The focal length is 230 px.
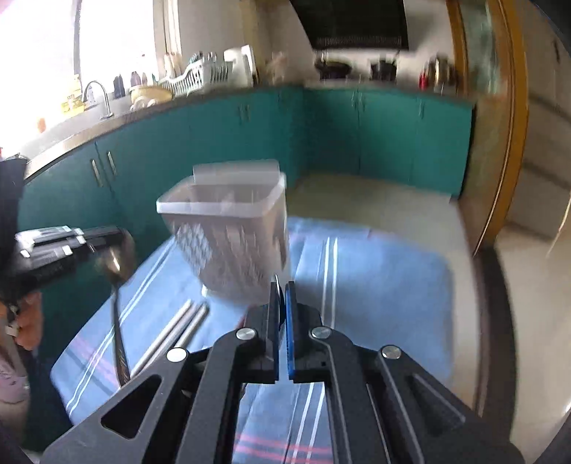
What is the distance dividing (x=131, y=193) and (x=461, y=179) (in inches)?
77.28

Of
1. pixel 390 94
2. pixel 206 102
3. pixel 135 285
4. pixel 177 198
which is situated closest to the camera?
pixel 177 198

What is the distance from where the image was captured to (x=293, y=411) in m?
0.182

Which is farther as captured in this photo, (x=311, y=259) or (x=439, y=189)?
(x=439, y=189)

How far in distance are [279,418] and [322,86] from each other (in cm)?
178.2

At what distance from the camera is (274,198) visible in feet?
0.700

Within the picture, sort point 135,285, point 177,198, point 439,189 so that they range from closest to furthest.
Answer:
point 177,198 < point 135,285 < point 439,189

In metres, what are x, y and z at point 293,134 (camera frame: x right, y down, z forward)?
(0.060, -0.699, 1.522)

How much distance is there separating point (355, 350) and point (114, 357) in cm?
35.0

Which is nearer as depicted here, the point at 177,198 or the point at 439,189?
the point at 177,198

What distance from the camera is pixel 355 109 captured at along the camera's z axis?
140.5cm

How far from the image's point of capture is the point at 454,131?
112.4cm

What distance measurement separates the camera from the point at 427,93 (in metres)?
1.073

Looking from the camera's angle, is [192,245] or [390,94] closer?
[192,245]

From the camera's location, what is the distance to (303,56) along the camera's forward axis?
1693mm

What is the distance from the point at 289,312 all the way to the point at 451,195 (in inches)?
72.71

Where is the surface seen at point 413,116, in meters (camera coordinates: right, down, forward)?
(0.882, -0.793, 1.222)

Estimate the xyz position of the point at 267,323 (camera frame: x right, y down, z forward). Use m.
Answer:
(-0.007, 0.038, 0.089)

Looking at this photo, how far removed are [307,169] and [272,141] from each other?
608 mm

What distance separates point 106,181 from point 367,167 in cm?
165.6

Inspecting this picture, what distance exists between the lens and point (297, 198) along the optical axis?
158.5 cm

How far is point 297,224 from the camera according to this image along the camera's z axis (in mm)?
441

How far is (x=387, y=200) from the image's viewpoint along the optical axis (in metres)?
1.474
